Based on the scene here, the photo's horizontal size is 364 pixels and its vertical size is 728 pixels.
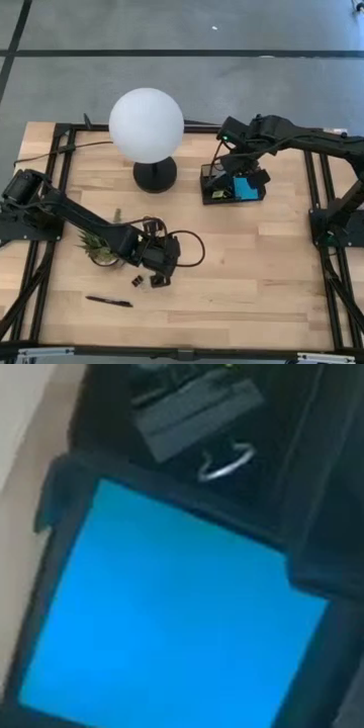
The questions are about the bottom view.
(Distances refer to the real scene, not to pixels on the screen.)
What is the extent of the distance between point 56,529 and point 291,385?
84mm

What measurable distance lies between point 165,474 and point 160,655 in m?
0.061

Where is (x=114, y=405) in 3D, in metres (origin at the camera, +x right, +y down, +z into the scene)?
(-0.016, -0.036, 0.204)

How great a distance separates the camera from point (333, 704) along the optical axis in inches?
9.28

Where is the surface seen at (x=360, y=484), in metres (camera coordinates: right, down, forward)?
(0.050, -0.018, 0.202)

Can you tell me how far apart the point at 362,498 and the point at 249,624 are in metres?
0.053

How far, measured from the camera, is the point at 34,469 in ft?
0.759

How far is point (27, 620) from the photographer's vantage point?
0.239 metres

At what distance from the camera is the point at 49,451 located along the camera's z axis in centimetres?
23.1

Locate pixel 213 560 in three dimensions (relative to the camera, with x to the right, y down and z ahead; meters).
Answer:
(0.010, 0.004, 0.223)

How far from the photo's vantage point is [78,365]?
0.733ft

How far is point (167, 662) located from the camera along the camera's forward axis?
0.756 ft

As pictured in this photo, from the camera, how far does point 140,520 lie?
223mm

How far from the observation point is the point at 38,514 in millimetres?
233

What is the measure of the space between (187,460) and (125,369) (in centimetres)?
2.8

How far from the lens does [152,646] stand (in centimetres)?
23.0

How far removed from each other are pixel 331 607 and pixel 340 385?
3.04 inches
